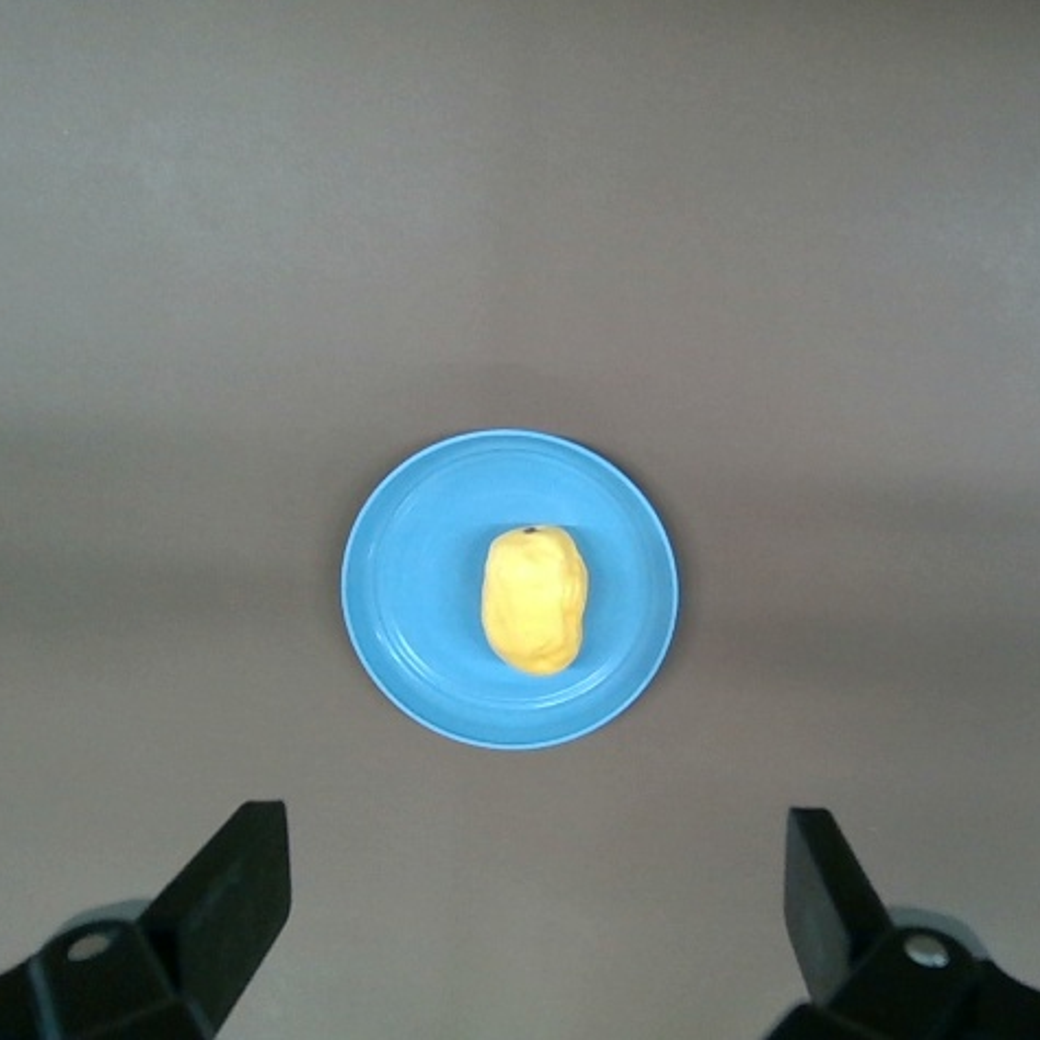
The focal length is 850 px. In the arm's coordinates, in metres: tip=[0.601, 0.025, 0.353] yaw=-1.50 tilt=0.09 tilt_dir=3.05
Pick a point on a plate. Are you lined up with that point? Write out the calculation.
Plate: at (428, 526)
Where the gripper would land: (585, 497)
Offset right in the image ≈ -0.094 m
Offset up in the image ≈ -0.016 m
Image right, in the arm's axes = (cos(yaw), sin(yaw)) = (cos(-1.50), sin(-1.50)) = (0.071, -0.997)
Image up, in the arm's axes = (-sin(yaw), cos(yaw)) = (0.997, 0.071)
Move = offset right * image right + offset up * image up = -0.094 * (0.071, -0.997) + (-0.016) * (0.997, 0.071) = (-0.023, 0.093) m
Goal = tip + move = (0.601, 0.025) + (-0.023, 0.093) = (0.578, 0.118) m
Distance to move = sqrt((-0.023)^2 + 0.093^2) = 0.096 m
Lined up (within 0.02 m)? 0.096 >= 0.02, so no
